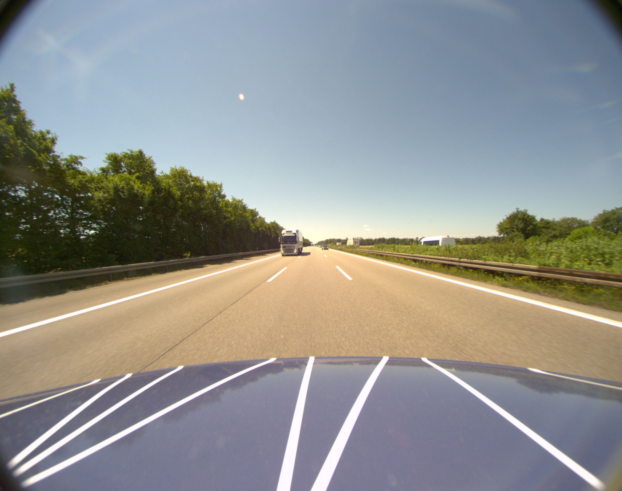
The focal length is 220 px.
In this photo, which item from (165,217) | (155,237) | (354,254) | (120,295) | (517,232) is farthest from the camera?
(517,232)

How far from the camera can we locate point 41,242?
32.6 ft

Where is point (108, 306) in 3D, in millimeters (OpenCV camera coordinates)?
(-6065, 1747, 6509)

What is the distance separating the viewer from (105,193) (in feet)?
44.5

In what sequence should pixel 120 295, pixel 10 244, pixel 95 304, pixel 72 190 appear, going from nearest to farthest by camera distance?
pixel 95 304, pixel 120 295, pixel 10 244, pixel 72 190

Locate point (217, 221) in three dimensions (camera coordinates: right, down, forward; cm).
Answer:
(-1250, -346, 2866)

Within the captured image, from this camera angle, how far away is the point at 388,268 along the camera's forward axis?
13.9 m

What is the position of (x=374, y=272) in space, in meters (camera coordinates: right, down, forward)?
(3.44, 1.38, 12.04)

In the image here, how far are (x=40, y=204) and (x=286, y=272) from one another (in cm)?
1181

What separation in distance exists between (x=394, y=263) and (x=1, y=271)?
20.0 metres

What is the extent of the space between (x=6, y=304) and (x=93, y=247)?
5.14 meters

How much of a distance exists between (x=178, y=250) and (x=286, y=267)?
11377mm

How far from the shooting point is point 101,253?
12.8 m

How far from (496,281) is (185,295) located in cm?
1095

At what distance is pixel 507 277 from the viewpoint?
8430 millimetres

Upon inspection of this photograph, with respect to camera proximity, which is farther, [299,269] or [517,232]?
[517,232]

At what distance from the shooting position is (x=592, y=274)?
5525mm

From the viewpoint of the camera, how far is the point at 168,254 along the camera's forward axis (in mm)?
18392

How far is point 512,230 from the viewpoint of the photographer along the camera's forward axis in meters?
47.4

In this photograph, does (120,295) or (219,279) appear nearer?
(120,295)

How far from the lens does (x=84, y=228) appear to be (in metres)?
12.0

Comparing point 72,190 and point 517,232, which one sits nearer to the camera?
point 72,190

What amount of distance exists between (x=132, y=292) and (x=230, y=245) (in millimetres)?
24118
